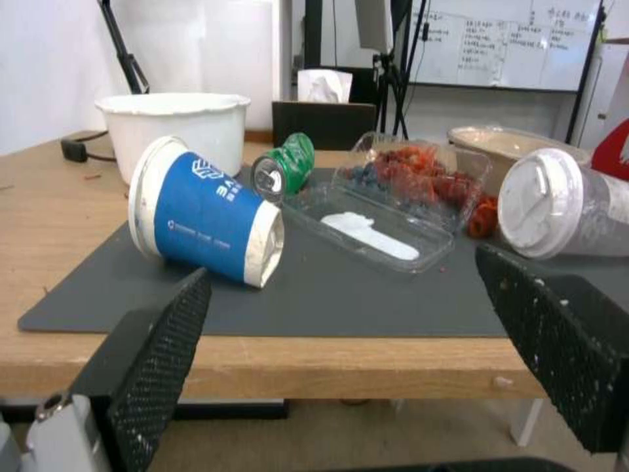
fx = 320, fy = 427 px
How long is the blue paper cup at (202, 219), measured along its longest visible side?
13.4 cm
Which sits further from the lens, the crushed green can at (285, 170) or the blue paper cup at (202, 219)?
The crushed green can
